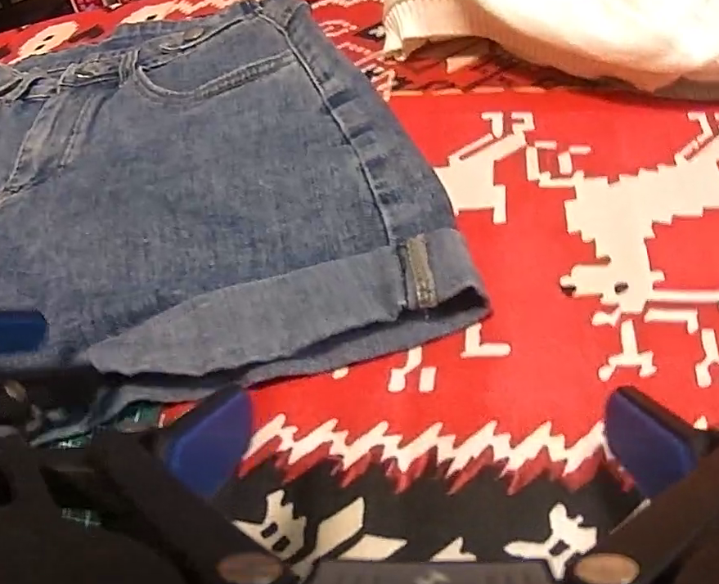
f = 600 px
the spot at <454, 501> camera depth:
0.191 m
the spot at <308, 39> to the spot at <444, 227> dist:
0.170 m
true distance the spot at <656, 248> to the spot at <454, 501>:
0.137 m
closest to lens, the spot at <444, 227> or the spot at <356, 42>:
the spot at <444, 227>
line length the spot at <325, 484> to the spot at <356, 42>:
0.298 m
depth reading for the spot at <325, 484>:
0.203 m
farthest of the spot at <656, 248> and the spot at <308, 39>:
the spot at <308, 39>
